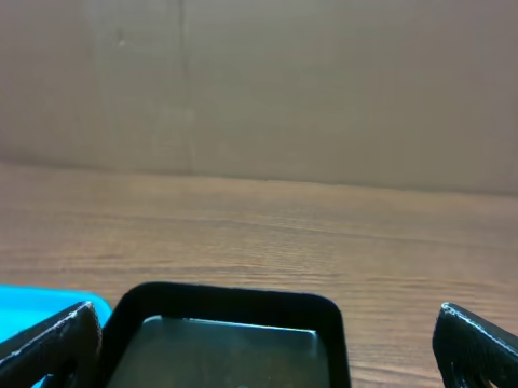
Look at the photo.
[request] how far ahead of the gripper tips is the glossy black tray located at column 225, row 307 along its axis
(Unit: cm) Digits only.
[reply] 17.2
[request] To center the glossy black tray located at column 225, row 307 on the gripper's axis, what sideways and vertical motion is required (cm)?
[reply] left by 3.7 and down by 15.5
